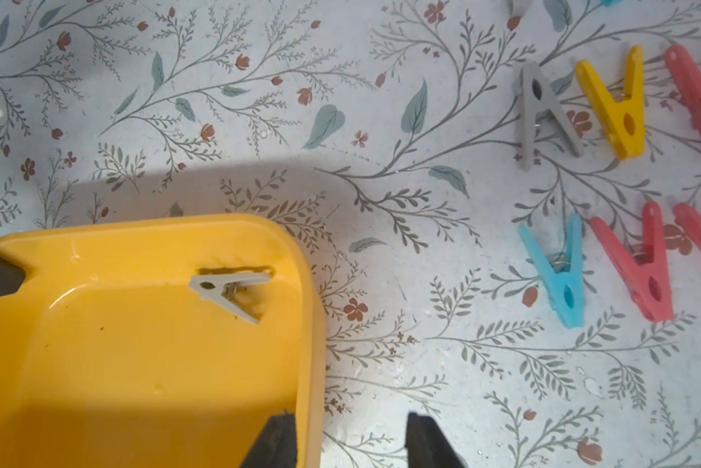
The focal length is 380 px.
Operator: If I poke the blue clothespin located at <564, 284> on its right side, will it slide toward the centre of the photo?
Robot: yes
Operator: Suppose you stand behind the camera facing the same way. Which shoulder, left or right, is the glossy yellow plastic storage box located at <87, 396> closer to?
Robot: left
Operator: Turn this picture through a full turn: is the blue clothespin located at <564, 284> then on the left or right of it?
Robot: right
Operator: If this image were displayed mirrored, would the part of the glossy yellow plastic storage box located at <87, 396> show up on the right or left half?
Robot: right
